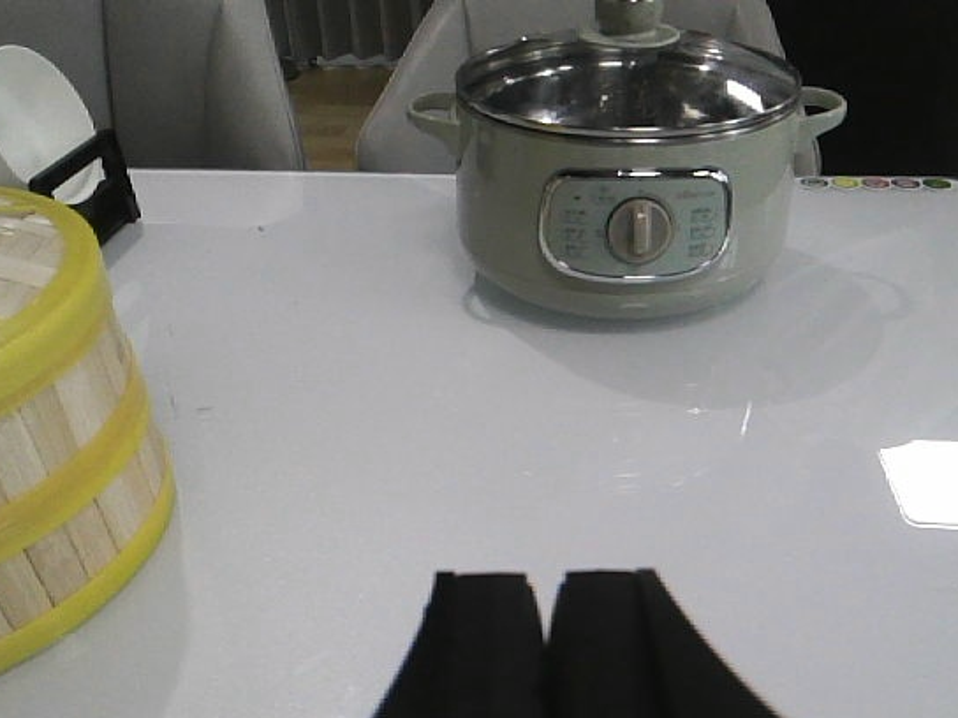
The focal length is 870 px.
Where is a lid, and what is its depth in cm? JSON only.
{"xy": [504, 78], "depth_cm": 61.1}
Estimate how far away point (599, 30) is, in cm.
59.3
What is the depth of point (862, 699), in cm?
36.2
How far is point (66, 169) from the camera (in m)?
0.659
